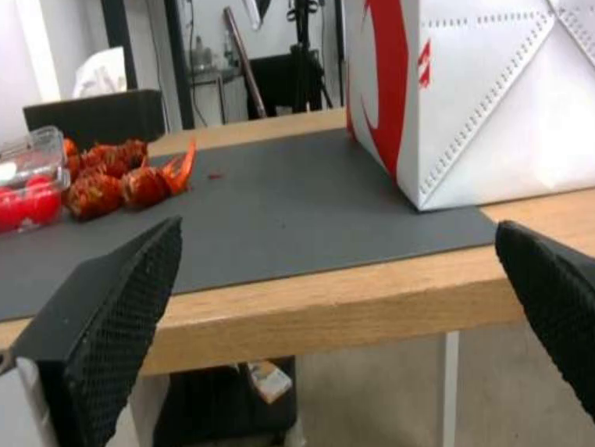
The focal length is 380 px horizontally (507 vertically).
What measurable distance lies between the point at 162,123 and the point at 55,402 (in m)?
0.79

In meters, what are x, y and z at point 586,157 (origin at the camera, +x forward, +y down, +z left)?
(0.257, -0.035, -0.203)

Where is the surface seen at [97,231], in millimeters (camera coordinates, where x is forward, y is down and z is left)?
(337, 5, 178)

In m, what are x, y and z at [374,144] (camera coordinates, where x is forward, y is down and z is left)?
(0.348, -0.056, -0.071)

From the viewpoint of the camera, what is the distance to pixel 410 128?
0.26 meters

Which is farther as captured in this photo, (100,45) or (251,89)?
(251,89)

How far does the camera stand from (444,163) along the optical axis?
256 mm

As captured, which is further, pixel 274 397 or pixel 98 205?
pixel 274 397

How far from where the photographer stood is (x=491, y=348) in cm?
135.7

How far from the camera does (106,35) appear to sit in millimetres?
1009

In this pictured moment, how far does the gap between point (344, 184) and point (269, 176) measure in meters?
0.10

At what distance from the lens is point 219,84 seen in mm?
1847

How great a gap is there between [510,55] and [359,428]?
1.09 m

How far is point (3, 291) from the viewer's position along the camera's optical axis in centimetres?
25.8

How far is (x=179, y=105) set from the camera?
144.3cm

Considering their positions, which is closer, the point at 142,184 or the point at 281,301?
the point at 281,301

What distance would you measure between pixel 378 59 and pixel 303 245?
0.454ft

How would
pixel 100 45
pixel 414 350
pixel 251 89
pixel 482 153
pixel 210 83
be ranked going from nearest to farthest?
pixel 482 153 < pixel 100 45 < pixel 414 350 < pixel 210 83 < pixel 251 89

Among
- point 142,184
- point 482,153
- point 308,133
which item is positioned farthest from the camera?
point 308,133

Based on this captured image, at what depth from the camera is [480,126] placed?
0.25 meters

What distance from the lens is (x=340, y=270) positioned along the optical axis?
21.6cm

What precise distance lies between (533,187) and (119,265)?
26.9 cm

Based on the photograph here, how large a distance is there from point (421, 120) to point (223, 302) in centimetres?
15.5
